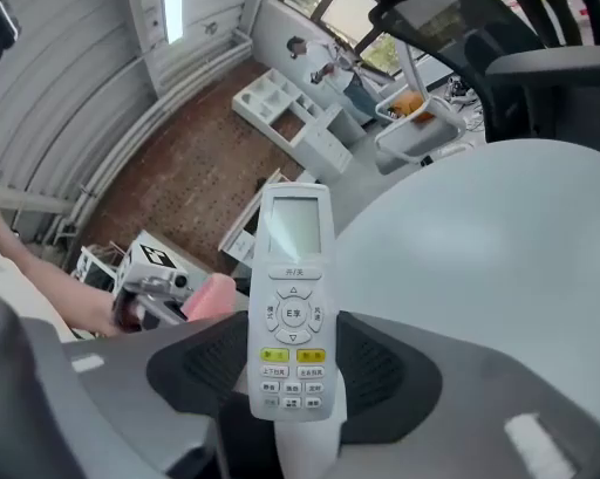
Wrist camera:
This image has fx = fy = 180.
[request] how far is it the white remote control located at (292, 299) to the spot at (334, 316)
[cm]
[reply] approx. 2.6 centimeters
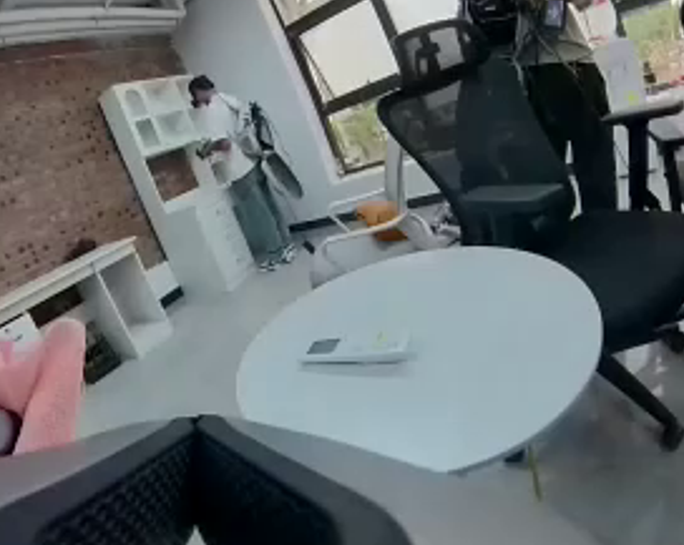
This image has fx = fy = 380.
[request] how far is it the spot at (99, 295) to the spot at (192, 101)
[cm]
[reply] approx. 218.8 centimeters
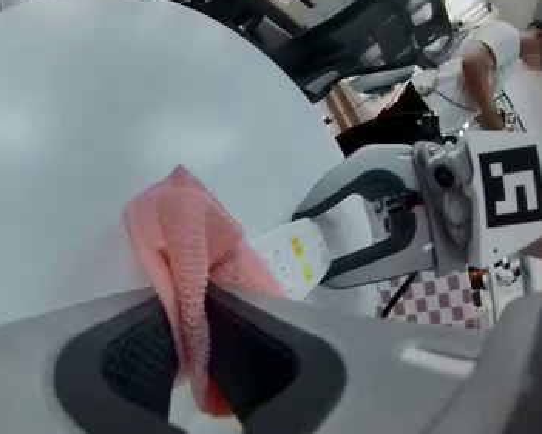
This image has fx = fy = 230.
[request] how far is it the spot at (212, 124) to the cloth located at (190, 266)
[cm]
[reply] approx. 13.7 centimeters
